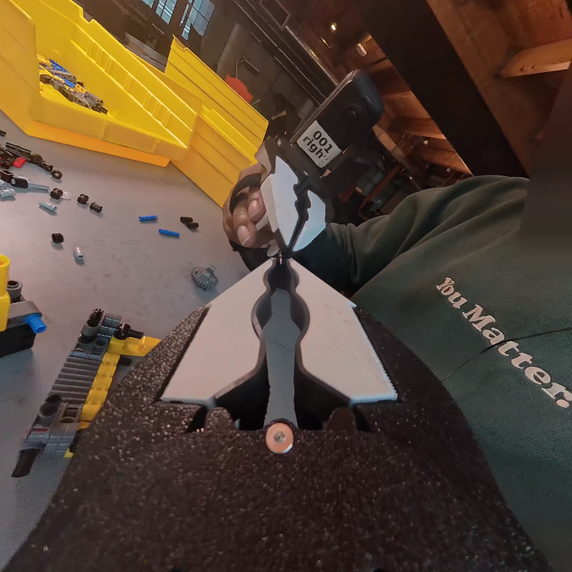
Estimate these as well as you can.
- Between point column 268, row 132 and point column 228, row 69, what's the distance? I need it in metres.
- 1.390 m
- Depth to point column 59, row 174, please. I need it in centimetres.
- 23.3 cm
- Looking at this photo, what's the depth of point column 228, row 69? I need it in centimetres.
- 424.6 cm
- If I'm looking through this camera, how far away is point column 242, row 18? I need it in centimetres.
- 408.3 cm
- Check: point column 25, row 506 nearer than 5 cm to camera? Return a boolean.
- False
